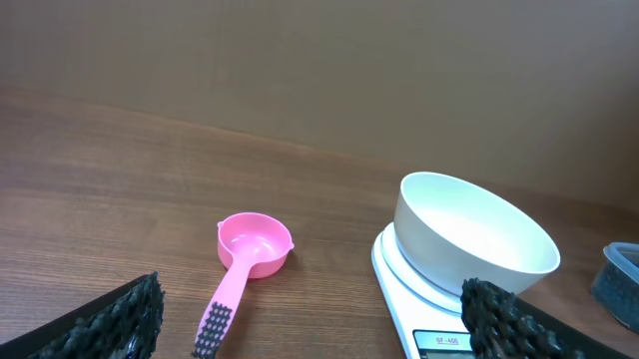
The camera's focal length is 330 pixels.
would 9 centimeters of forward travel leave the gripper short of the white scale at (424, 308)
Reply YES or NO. YES
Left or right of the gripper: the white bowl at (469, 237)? right
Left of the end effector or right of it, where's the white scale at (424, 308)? right
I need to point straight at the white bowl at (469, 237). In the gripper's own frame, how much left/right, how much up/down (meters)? right 0.187 meters, down 0.169 meters
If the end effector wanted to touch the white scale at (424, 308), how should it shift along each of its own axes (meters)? right 0.102 meters, down 0.178 meters, forward 0.156 meters
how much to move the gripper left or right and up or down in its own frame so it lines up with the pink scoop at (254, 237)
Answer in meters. left 0.072 meters, down 0.140 meters
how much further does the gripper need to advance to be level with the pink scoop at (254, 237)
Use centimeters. 21.9 centimeters
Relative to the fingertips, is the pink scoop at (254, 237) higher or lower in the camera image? higher
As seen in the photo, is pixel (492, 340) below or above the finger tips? below
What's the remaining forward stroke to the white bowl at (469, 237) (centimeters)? 25.9 centimeters
